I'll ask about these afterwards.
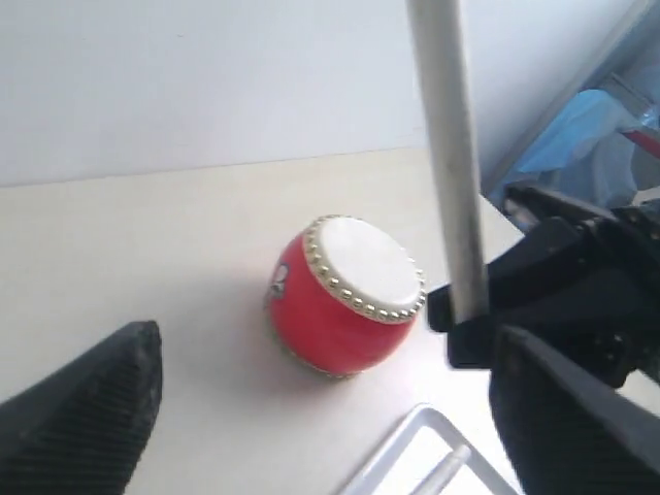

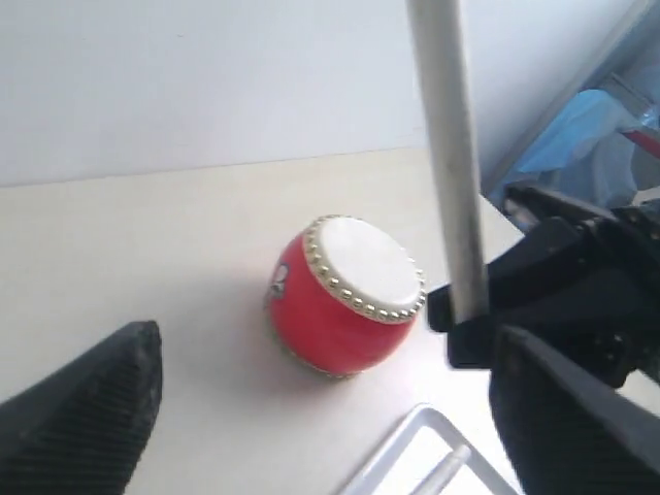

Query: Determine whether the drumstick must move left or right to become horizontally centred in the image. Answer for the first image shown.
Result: Left
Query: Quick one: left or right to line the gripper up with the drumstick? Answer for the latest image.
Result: Right
